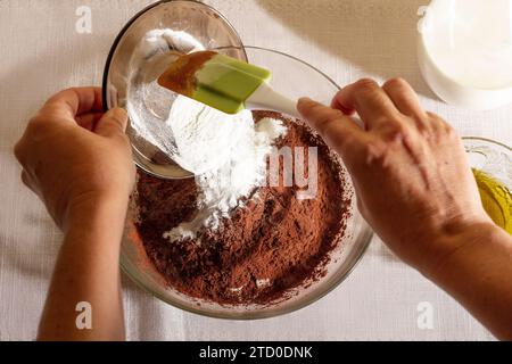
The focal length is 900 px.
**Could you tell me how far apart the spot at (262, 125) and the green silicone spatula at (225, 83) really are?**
9.7 cm

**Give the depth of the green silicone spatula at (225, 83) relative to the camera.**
69.6 cm

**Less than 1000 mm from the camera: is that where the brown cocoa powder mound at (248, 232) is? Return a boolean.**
true

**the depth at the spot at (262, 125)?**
78.5 cm

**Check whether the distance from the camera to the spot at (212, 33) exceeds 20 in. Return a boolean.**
true

